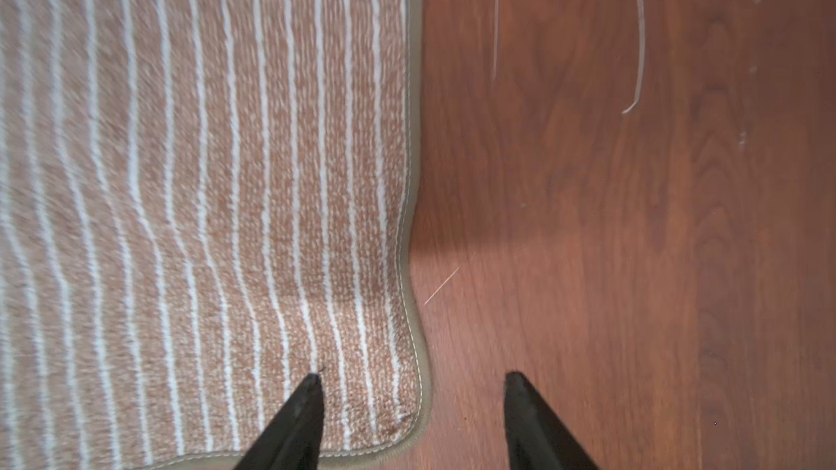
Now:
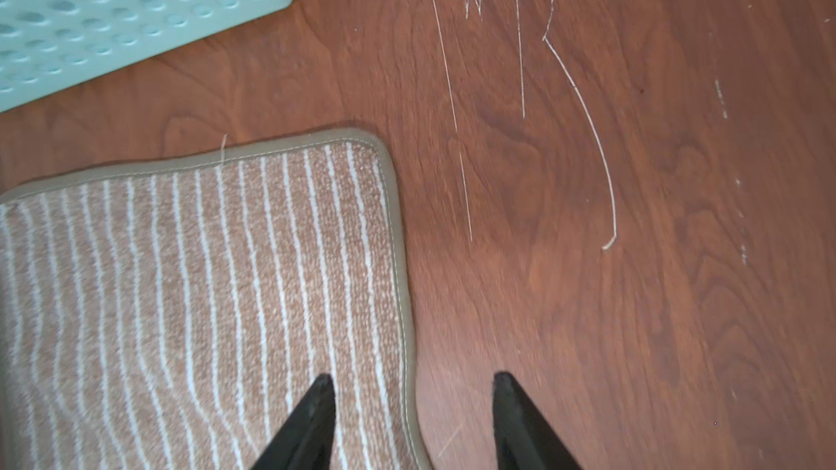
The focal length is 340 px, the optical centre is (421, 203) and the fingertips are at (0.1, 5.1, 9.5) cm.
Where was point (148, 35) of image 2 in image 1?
out of view
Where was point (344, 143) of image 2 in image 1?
out of view
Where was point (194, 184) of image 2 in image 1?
out of view
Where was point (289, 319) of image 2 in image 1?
[271, 130]
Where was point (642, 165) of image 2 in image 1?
[675, 32]
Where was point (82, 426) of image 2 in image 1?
out of view
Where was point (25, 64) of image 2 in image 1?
out of view
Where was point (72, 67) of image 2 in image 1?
out of view
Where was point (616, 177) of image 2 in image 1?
[649, 40]
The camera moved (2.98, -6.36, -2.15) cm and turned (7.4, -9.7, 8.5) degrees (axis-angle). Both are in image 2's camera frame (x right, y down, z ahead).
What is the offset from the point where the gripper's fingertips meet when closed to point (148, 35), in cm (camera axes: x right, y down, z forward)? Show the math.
Same point in image 1: out of view, so can't triangulate
Estimated depth ≈ 19.0 cm
Right of the camera ≈ -15.3 cm
Down from the camera ≈ -8.8 cm
From the fingertips = (right, down, depth) - fingertips = (-15.3, -8.8, 19.0) - (0.1, 5.1, 9.5) = (-15.4, -13.9, 9.5) cm
Between the fingers? no
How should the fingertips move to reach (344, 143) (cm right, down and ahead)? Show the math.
Same point in image 1: out of view, so can't triangulate
Estimated depth ≈ 19.6 cm
Right of the camera ≈ -4.4 cm
Down from the camera ≈ -3.2 cm
From the fingertips = (right, down, depth) - fingertips = (-4.4, -3.2, 19.6) - (0.1, 5.1, 9.5) = (-4.5, -8.3, 10.1) cm
Between the fingers? no
